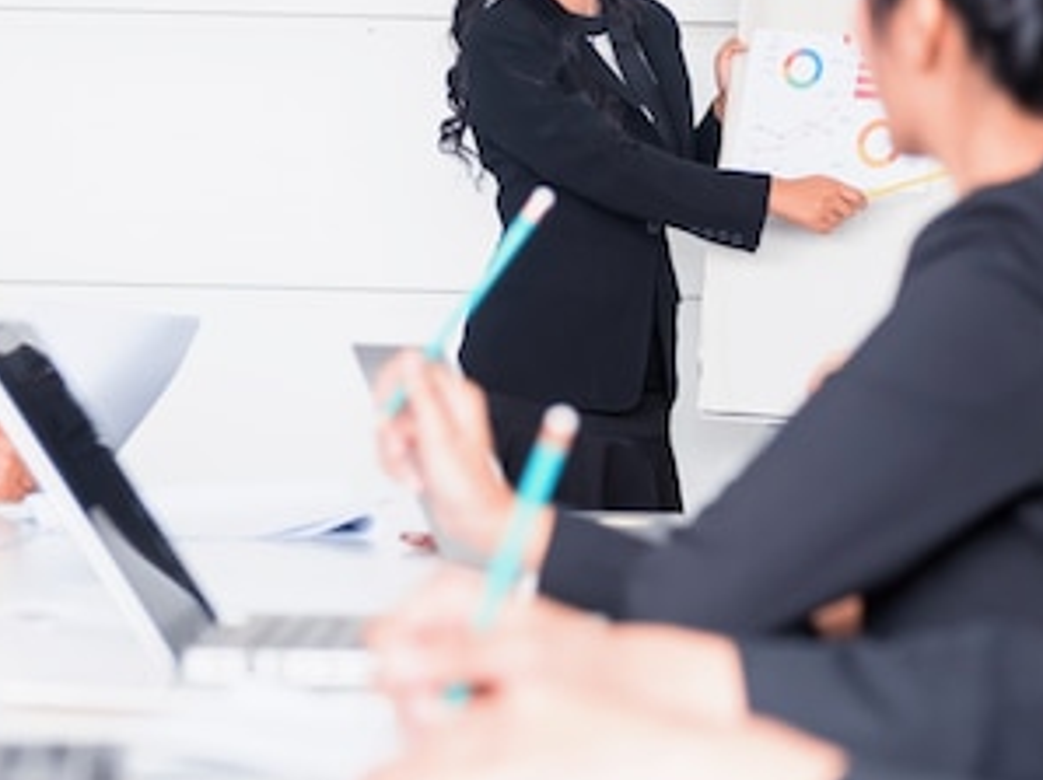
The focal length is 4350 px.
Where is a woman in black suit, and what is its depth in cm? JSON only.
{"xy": [999, 299], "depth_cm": 234.9}
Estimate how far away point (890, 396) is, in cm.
233.5
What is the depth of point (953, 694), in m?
2.208
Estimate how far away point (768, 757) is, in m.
1.728
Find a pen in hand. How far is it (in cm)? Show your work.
Pixel: (523, 519)
Endpoints: (453, 701), (568, 407)
Size in the image = √((568 − 453)² + (701 − 407)²) = 316 px
Real size ≈ 15.5 cm
Depth = focal length × real size / size in the image = 4350 × 15.5 / 316 = 213.4 cm
